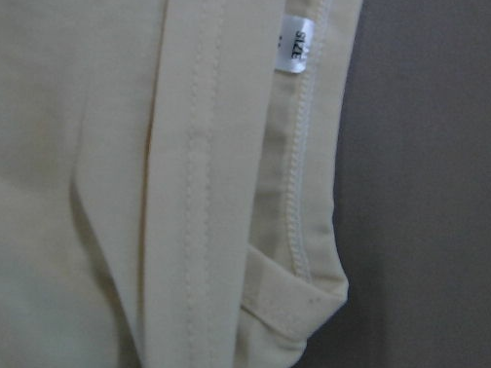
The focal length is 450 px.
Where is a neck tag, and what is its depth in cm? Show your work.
Location: (293, 44)
Edges: (289, 72), (300, 16)
Size in the image = sqrt((300 - 289)**2 + (72 - 16)**2) = 57 px
True size ~ 2.0 cm
Depth = focal length * true size / size in the image = 450 * 2.0 / 57 = 15.8 cm
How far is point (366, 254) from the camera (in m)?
0.163
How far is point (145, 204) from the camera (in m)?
0.137
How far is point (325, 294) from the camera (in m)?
0.145
